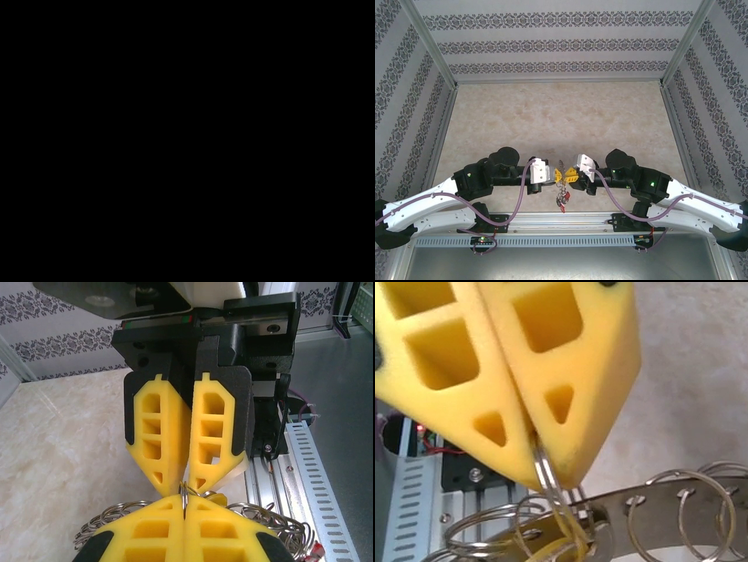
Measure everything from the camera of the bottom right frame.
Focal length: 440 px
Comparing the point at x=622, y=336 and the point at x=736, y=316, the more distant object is the point at x=736, y=316.
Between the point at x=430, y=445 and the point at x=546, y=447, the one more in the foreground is the point at x=546, y=447.
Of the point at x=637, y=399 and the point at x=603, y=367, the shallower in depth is the point at x=603, y=367.
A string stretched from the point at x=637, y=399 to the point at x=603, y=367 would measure 41.9 cm.
